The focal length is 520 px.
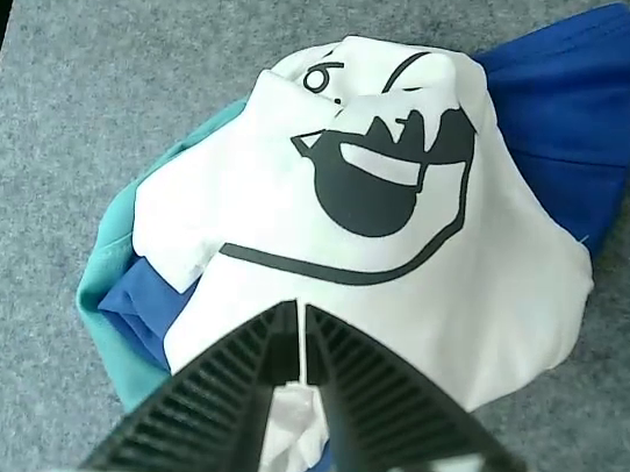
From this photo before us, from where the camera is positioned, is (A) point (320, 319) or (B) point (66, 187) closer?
(A) point (320, 319)

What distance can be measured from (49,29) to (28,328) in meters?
0.209

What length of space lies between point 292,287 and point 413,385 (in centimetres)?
7.2

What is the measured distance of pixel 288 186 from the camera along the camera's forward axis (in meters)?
0.174

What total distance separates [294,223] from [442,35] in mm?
174

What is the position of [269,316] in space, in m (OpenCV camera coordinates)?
(-0.011, 0.019, 0.124)

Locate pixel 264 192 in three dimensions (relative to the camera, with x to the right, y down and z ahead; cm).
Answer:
(-1.7, -1.5, 17.8)

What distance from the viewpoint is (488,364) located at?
0.191 m

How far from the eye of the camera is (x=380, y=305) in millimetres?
169

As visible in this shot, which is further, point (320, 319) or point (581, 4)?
point (581, 4)

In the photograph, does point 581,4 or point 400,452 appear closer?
point 400,452

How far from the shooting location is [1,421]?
1.134ft

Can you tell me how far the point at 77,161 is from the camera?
1.164ft

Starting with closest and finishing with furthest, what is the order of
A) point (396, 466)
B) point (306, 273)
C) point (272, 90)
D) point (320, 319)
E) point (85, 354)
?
point (396, 466) → point (320, 319) → point (306, 273) → point (272, 90) → point (85, 354)

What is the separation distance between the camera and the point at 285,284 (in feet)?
0.544

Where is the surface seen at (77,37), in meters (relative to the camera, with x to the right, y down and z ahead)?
(-0.165, -0.138, 0.369)

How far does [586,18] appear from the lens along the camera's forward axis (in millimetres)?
251

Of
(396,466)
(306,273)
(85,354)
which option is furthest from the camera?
(85,354)

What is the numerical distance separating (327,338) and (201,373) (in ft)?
0.095

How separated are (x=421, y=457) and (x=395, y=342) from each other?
8.7 cm

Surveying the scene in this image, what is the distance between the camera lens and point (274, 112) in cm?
21.5

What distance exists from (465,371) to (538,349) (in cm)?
3.0

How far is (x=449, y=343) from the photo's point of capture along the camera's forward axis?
0.592ft
